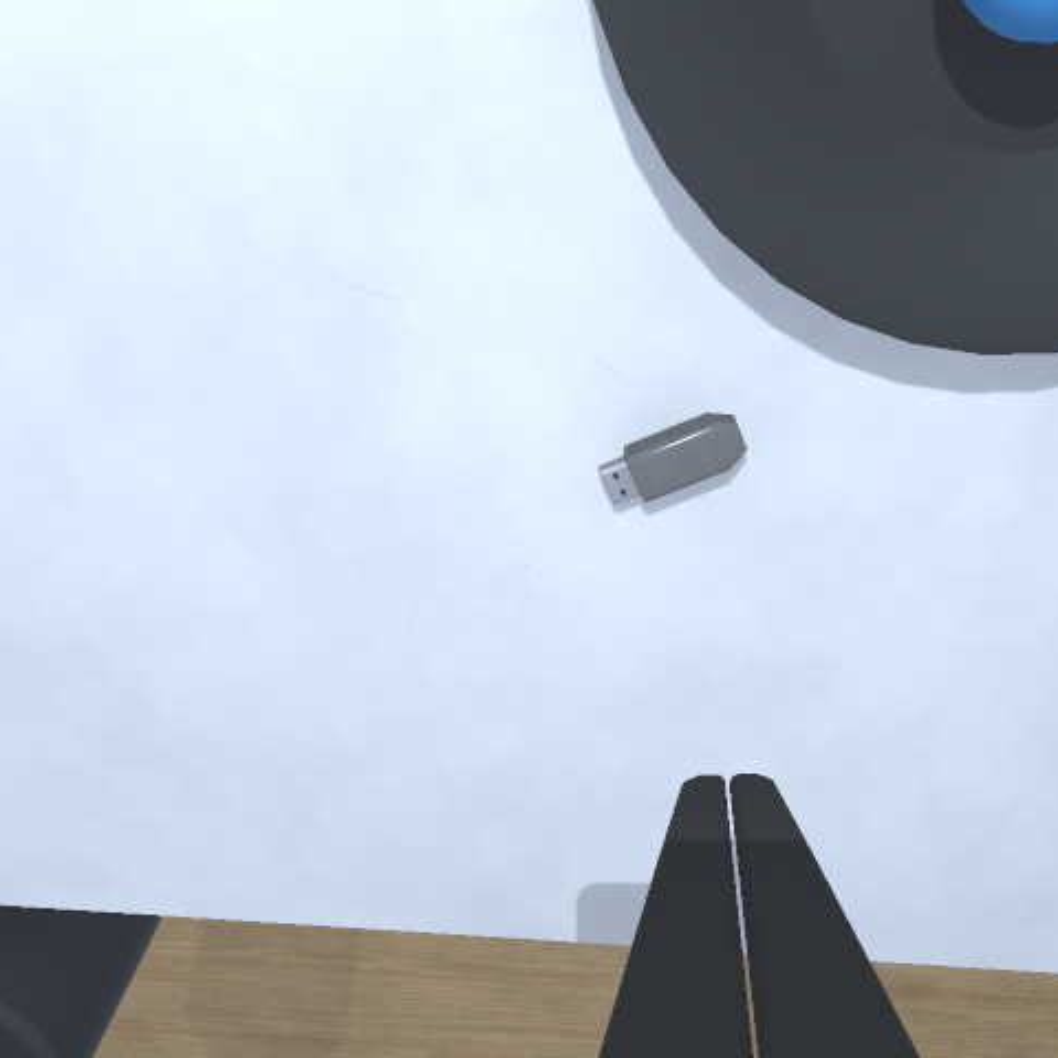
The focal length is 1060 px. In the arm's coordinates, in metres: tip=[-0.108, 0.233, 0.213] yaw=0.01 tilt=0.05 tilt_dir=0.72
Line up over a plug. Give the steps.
Plug: at (675, 459)
Where the gripper would land: (677, 480)
Offset right in the picture ≈ -0.001 m
Offset up in the picture ≈ 0.010 m
Picture right, in the arm's axes = (cos(yaw), sin(yaw)) = (cos(0.01), sin(0.01)) = (1.000, 0.010)
Picture up, in the arm's axes = (-sin(yaw), cos(yaw)) = (-0.010, 1.000)
Move = offset right * picture right + offset up * picture up = -0.001 * (1.000, 0.010) + 0.010 * (-0.010, 1.000) = (-0.001, 0.010) m
New position = tip + move = (-0.108, 0.233) + (-0.001, 0.010) = (-0.109, 0.243) m
Length of the move = sqrt((-0.001)^2 + 0.010^2) = 0.010 m
Lined up to begin with (within 0.02 m)? 0.010 < 0.02, so yes
